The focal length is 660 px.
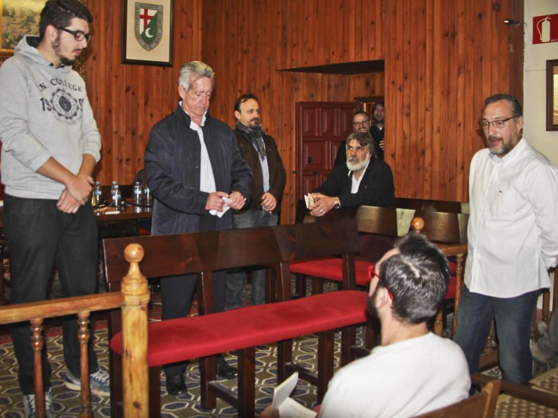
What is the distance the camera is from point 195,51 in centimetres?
822

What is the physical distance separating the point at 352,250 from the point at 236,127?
188 centimetres

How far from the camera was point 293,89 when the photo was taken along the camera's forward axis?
9.78 metres

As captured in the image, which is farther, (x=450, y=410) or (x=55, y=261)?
(x=55, y=261)

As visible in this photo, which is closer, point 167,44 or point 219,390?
point 219,390

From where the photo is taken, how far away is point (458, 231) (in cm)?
434

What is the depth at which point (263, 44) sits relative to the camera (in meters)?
9.71

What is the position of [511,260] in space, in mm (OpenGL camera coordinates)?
(1107, -245, -3126)

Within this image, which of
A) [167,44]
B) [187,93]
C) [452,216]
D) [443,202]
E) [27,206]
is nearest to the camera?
[27,206]

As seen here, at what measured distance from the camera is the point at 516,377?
3.21 metres

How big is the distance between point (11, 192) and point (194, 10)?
18.7ft

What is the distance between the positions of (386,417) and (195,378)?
8.09ft

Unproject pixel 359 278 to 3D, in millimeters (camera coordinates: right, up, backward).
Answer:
(546, -471, -4429)

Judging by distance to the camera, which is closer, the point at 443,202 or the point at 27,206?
the point at 27,206

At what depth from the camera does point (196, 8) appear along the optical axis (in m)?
8.20

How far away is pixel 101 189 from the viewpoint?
717 cm

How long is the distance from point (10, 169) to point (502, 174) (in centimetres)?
232

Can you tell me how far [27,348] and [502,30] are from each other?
17.9 feet

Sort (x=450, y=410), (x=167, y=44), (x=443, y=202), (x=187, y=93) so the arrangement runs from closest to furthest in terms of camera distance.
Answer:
(x=450, y=410)
(x=187, y=93)
(x=443, y=202)
(x=167, y=44)

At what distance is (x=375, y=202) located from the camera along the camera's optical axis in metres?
5.22

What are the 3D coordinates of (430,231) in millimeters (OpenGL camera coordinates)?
(1036, -155, -4499)

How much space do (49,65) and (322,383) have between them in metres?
2.10

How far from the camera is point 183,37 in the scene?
8.16m
